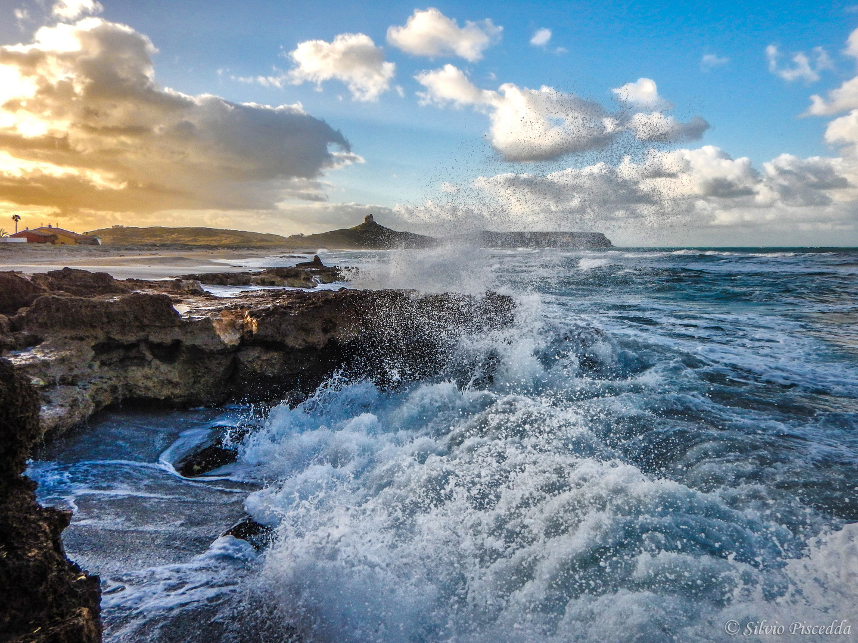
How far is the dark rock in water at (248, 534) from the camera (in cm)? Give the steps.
Opposite edges: (228, 528), (267, 545)
True span ~ 29.4 cm
Span in the image = sqrt((267 - 228)**2 + (545 - 528)**2) = 43 px
Focal length ~ 440 px
Distance = focal length * true span / span in the image = 440 * 29.4 / 43 = 300.8 cm
